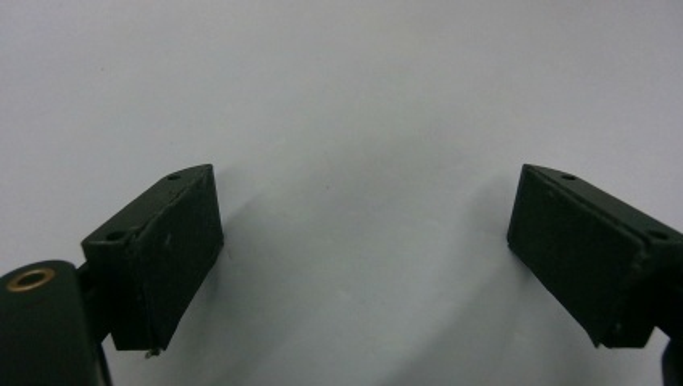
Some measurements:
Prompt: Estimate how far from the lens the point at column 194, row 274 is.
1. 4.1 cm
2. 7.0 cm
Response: 2

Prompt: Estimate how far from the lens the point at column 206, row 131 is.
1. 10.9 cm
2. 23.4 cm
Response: 1

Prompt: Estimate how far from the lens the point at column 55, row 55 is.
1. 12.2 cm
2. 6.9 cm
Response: 1

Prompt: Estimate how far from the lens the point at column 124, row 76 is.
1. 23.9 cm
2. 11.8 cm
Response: 2

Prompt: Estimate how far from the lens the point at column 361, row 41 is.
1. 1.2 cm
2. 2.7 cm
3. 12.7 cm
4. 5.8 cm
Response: 3

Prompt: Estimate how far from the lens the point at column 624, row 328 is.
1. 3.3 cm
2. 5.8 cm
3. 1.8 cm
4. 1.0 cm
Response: 2

